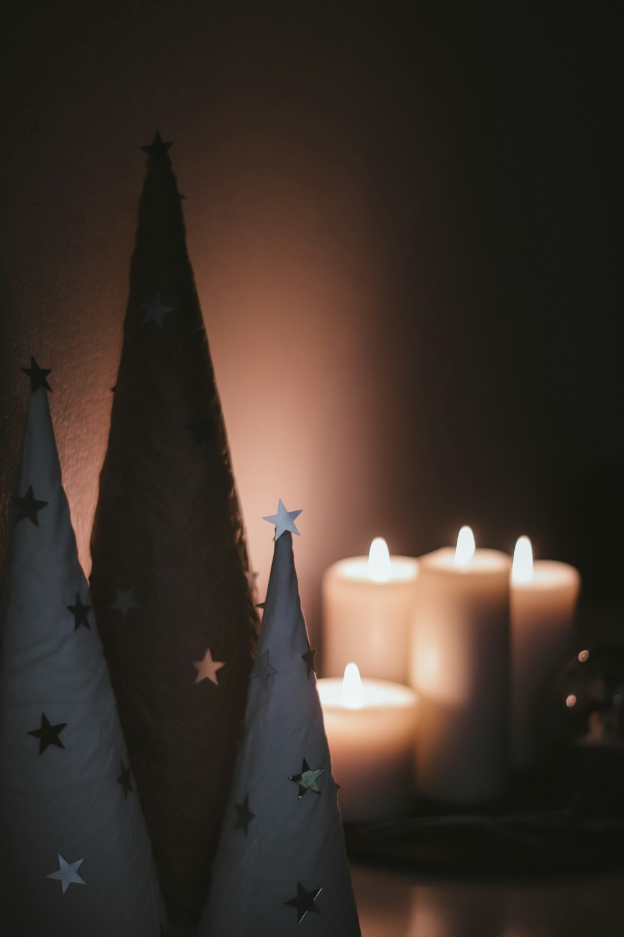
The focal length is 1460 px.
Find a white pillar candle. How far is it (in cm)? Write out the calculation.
Pixel: (461, 672)
Endpoints: (461, 801), (463, 528)
Size in pixels = sqrt((463 - 461)^2 + (801 - 528)^2) = 273 px
Physical size: about 19.0 cm
Distance from the camera = focal length * physical size / size in pixels = 1460 * 19.0 / 273 = 101.6 cm
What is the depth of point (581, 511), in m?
1.329
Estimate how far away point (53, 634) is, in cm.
76.2
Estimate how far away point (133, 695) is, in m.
0.832
